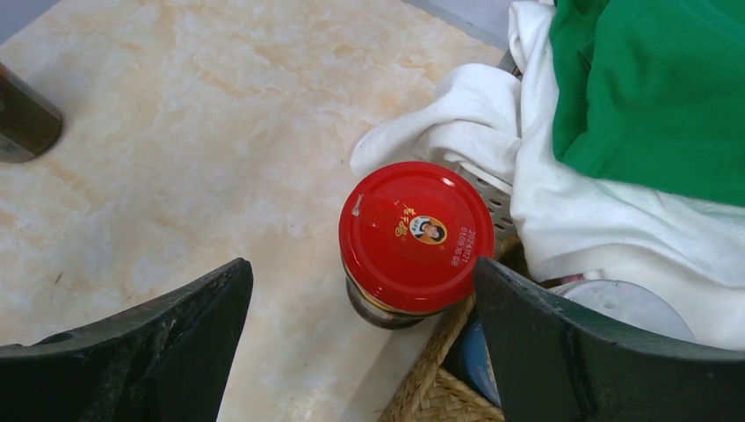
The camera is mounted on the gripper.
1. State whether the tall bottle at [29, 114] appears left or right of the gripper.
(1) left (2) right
(1)
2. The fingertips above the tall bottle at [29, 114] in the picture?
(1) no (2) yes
(1)
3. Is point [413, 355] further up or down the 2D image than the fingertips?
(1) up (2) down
(2)
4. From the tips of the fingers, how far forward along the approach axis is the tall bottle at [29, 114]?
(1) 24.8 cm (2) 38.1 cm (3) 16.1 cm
(3)
